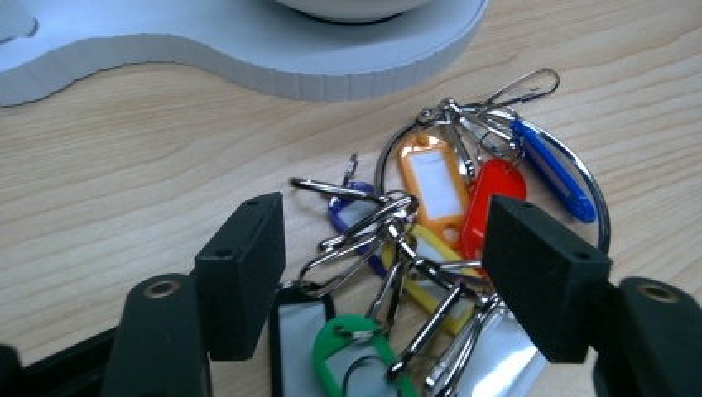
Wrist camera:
Which is further into the scene, the surface at [67, 253] or the surface at [550, 248]? Return JSON.
Answer: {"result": "surface at [67, 253]"}
The surface at [522, 270] nearer to the lens than the orange tag at [432, 182]? Return JSON.
Answer: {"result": true}
If I'm looking through this camera, how far away is the surface at [297, 65] (cm)? No need to be exact. Return JSON.
Answer: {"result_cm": 14}
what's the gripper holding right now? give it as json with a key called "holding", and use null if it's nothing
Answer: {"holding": null}
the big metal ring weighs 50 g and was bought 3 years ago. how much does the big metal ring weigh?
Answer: the big metal ring weighs 50 g.
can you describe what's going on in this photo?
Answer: a bunch of colourful plastic tags and metal clips on a big metal ring is lying on a light wood-grain surface. black gripper fingers reach in from the bottom on either side of the bunch. part of a pale grey or white object with a curved, ridged edge shows at the top.
how far is it the surface at [297, 65] to the orange tag at [432, 182]
(Unit: cm) No need to be exact. Return JSON.
Answer: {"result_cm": 7}
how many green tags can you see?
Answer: just one
